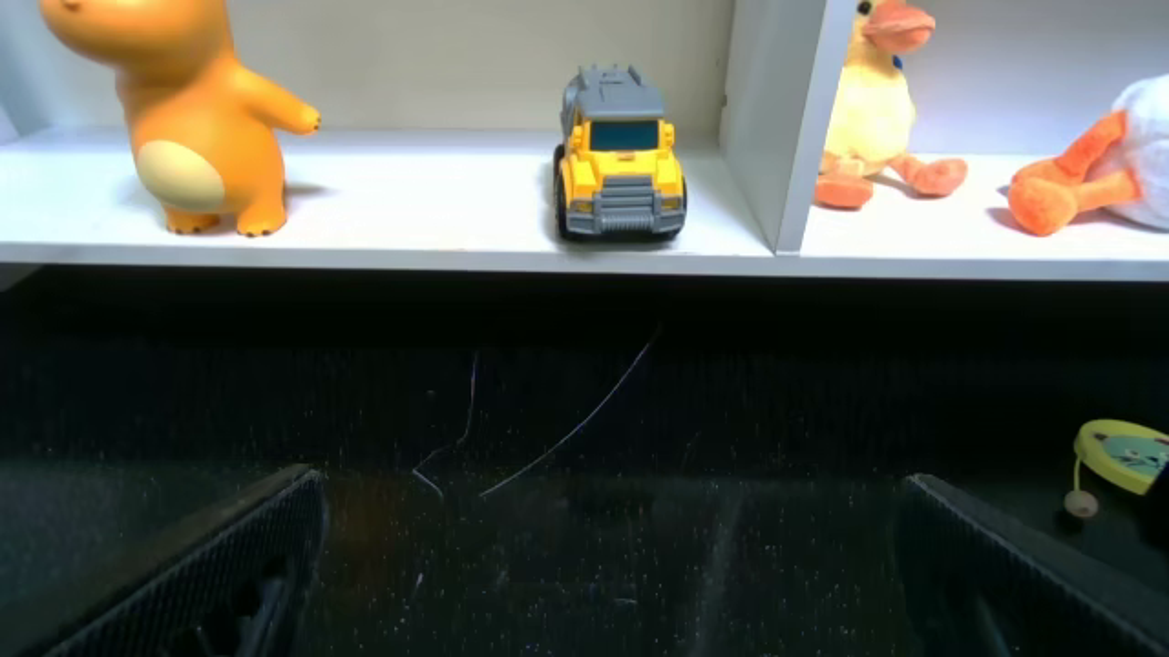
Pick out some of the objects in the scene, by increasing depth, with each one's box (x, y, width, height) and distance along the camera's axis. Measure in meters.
1. yellow toy truck: [553, 66, 136, 175]; 0.265 m
2. orange dinosaur figurine: [40, 0, 281, 237]; 0.274 m
3. yellow green rattle drum: [1065, 420, 104, 98]; 0.299 m
4. white orange plush toy: [1008, 75, 161, 160]; 0.303 m
5. yellow plush duck: [815, 0, 151, 210]; 0.332 m

